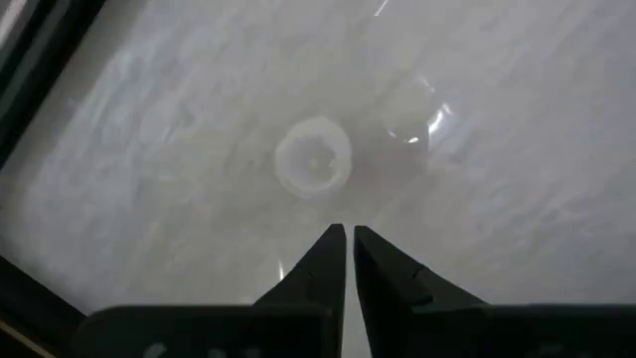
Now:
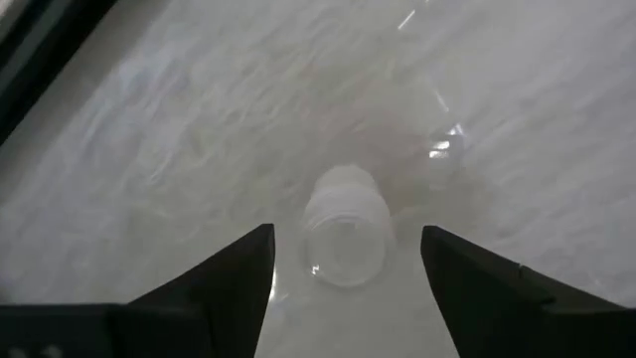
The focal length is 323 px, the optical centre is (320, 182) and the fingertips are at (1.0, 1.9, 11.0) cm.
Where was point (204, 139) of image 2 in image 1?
[194, 110]
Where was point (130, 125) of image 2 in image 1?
[130, 105]
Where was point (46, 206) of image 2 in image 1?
[62, 190]
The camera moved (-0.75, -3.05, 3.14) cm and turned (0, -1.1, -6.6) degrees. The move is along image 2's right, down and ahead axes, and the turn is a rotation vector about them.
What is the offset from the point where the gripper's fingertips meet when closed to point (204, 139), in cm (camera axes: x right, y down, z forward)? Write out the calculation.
Same point in image 1: (194, 110)
Lens distortion: small
With the camera's turn undone = (194, 110) rotated by (0, 1.1, 6.6) degrees = (210, 97)
Disparity in y = 97 − 139 = -42 px
Pixels from centre = 97 − 182 = -85 px
Depth = (focal length × move down − pixels from centre × move ahead) / disparity = (323 × (-3.05) − (-85) × 3.14) / (-42) = (-985.15 − (-266.9)) / (-42) = -718.25 / (-42) = 17.1 cm
Right of the camera = (x − centre x) × depth / focal length = (204 − 320) × 17.1 / 323 = -6.1 cm
Down from the camera = (y − centre y) × depth / focal length = (139 − 182) × 17.1 / 323 = -2.3 cm
From the fingertips = (right, down, depth) − fingertips = (-6.1, -2.3, 17.1) − (1.0, 1.9, 11.0) = (-7.1, -4.2, 6.1) cm
Between the fingers? no
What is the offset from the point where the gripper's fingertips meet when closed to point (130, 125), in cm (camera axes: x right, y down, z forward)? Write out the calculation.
Same point in image 1: (130, 105)
Lens distortion: small
With the camera's turn undone = (130, 105) rotated by (0, 1.1, 6.6) degrees = (148, 85)
Disparity in y = 85 − 125 = -40 px
Pixels from centre = 85 − 182 = -97 px
Depth = (focal length × move down − pixels from centre × move ahead) / disparity = (323 × (-3.05) − (-97) × 3.14) / (-40) = (-985.15 − (-304.58)) / (-40) = -680.57 / (-40) = 17.0 cm
Right of the camera = (x − centre x) × depth / focal length = (130 − 320) × 17.0 / 323 = -10.0 cm
Down from the camera = (y − centre y) × depth / focal length = (125 − 182) × 17.0 / 323 = -3.0 cm
From the fingertips = (right, down, depth) − fingertips = (-10.0, -3.0, 17.0) − (1.0, 1.9, 11.0) = (-11.0, -4.9, 6.0) cm
Between the fingers? no
